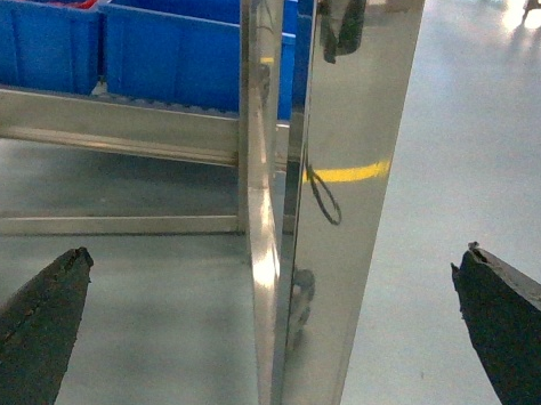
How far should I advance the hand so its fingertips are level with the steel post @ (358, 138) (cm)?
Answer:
8.8 centimetres from the fingertips.
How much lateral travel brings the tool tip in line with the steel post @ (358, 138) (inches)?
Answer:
1.7 inches to the right to line up with the steel post @ (358, 138).
